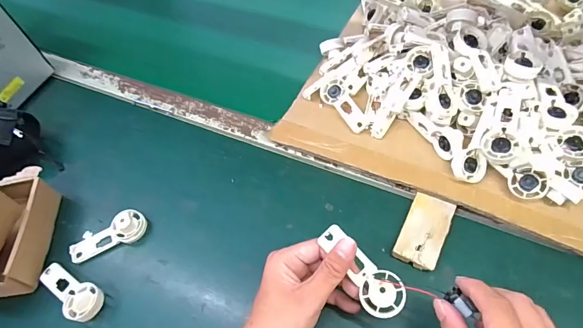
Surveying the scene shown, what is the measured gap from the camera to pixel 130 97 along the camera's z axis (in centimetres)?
62.6

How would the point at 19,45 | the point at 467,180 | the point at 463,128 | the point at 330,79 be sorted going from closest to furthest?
the point at 467,180, the point at 463,128, the point at 330,79, the point at 19,45

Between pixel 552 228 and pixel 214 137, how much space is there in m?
0.442

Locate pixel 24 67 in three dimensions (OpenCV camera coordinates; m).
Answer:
(-0.427, -0.155, 0.627)

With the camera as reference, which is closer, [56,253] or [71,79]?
[56,253]

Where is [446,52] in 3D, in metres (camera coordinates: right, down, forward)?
(0.194, -0.140, 0.476)

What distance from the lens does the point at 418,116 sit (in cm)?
50.1

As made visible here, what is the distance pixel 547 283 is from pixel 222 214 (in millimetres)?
382

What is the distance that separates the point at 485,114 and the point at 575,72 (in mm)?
170

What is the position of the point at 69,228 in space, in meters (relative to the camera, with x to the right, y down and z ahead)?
(-0.290, 0.084, 0.508)

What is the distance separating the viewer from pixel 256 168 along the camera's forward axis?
525mm

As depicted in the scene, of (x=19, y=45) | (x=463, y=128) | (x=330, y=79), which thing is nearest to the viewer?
(x=463, y=128)

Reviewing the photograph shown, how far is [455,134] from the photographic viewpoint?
0.457 m

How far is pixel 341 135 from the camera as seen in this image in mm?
519

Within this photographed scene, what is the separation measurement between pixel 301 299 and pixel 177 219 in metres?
0.242

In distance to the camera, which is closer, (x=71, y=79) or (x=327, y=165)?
(x=327, y=165)

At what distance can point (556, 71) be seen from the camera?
20.07 inches

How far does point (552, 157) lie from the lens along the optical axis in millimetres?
417

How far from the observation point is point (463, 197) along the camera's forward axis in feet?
1.466

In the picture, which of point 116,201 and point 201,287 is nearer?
point 201,287

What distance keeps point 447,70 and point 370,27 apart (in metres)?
0.155

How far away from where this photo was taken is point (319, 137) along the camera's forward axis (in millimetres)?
525

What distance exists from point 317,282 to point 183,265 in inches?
8.30
